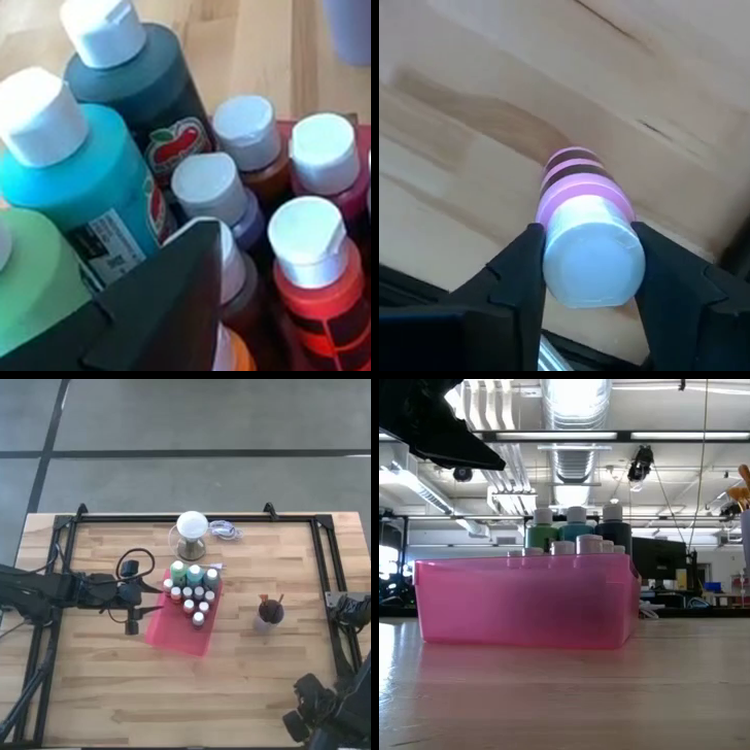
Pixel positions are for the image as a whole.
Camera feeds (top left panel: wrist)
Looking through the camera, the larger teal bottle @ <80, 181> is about 8.5 inches away.
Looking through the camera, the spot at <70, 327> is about 2.8 inches away.
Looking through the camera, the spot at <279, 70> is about 17.1 inches away.
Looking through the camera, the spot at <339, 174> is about 9.5 inches away.
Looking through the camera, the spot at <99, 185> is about 8.6 inches away.
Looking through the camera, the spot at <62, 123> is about 8.3 inches away.
